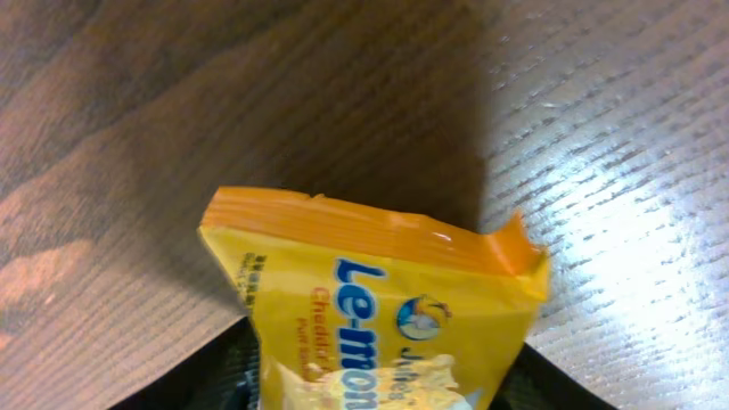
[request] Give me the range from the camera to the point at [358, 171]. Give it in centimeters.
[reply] 7.8 cm from the camera.
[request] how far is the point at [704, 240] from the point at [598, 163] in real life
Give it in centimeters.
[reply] About 3.1 cm apart.
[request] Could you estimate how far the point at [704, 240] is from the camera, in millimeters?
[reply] 76 mm, roughly.
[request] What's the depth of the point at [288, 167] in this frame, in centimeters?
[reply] I'd say 7.9 cm.
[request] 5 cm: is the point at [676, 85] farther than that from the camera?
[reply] yes
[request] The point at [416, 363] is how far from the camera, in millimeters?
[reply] Roughly 66 mm from the viewpoint.
